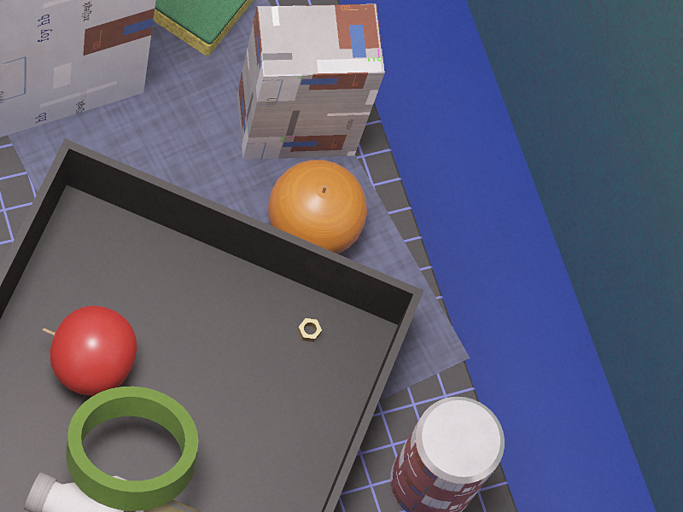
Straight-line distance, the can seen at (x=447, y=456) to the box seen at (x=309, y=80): 0.3m.
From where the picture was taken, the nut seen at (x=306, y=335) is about 1.7m away.
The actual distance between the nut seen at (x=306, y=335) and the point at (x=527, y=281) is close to 0.8m.
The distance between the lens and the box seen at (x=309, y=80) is 1.6m.
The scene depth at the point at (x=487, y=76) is 2.5m.
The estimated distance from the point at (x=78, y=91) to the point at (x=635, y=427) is 0.9m.
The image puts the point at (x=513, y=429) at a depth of 2.4m.
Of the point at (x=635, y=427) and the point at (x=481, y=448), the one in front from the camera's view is the point at (x=481, y=448).
